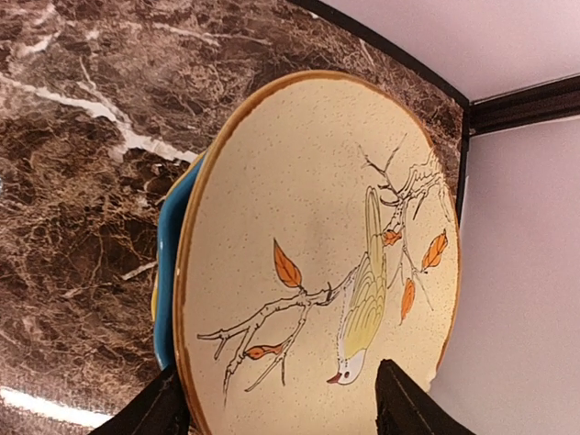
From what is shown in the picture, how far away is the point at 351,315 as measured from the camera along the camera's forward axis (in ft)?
0.478

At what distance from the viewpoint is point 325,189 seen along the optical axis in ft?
0.450

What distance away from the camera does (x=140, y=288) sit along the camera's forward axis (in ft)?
0.543

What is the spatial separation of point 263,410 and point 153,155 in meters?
0.146

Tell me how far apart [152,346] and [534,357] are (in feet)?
1.065

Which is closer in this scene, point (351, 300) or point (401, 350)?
point (351, 300)

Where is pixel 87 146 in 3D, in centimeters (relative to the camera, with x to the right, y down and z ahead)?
(-11.7, -4.1, 15.3)

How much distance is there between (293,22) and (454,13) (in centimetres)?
14.3

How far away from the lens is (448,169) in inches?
10.80

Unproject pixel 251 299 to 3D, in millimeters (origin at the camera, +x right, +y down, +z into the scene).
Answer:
(-14, 30, 111)

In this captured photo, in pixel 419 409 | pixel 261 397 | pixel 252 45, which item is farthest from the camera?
pixel 252 45

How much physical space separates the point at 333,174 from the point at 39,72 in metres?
0.187

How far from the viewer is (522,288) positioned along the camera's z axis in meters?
0.253

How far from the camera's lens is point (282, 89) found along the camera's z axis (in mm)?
117

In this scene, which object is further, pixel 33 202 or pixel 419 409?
pixel 33 202

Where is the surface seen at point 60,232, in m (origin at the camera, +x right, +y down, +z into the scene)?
(-0.131, 0.009, 0.146)

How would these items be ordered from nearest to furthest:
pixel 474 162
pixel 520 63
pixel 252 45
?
1. pixel 252 45
2. pixel 520 63
3. pixel 474 162

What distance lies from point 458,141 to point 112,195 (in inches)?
12.07

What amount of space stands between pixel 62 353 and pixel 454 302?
0.257 m

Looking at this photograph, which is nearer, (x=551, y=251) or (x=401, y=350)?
(x=401, y=350)

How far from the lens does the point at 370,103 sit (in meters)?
0.147

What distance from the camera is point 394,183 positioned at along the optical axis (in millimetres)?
168

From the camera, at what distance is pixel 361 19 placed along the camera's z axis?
241mm
